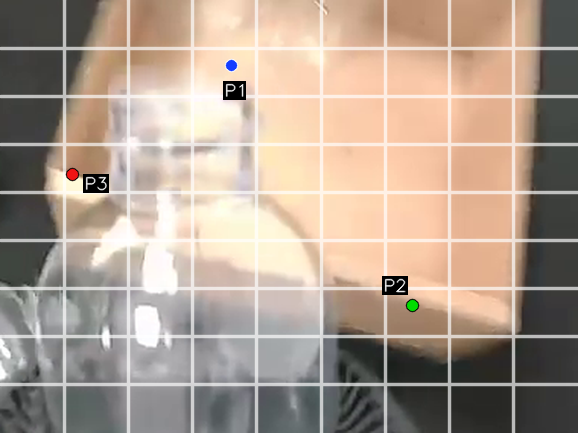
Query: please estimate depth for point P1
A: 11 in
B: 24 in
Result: A
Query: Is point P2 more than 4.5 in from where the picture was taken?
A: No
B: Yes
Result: B
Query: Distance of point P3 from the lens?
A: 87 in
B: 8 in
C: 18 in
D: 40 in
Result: B
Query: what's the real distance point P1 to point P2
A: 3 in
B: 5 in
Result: B
